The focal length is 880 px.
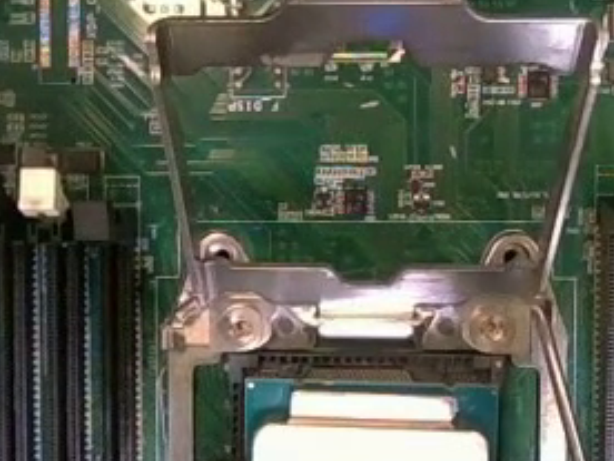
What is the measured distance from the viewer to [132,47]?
16.8 cm

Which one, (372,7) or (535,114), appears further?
(535,114)

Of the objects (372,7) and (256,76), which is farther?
(256,76)

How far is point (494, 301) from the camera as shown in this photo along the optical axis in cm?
16.0

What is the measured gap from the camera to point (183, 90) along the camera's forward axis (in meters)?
0.168

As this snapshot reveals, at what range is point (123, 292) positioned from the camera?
0.167m

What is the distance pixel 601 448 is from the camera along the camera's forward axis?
0.540 feet

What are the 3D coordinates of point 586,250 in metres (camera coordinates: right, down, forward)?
(0.052, 0.004, 0.164)

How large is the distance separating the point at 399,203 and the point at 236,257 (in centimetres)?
3.2

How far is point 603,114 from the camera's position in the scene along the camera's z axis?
164 mm

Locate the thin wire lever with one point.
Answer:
[570,428]

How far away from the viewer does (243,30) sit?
114 mm

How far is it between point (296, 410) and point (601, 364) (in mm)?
57

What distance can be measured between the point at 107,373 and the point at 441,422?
0.063m

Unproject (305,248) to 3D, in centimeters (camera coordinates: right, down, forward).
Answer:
(0.0, 0.3, 16.8)

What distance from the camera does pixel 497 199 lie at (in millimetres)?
166

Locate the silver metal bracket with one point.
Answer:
(365, 41)

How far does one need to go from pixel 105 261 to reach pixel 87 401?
0.027m

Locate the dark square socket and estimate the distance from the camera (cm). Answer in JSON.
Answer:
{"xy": [281, 361], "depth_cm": 16.4}
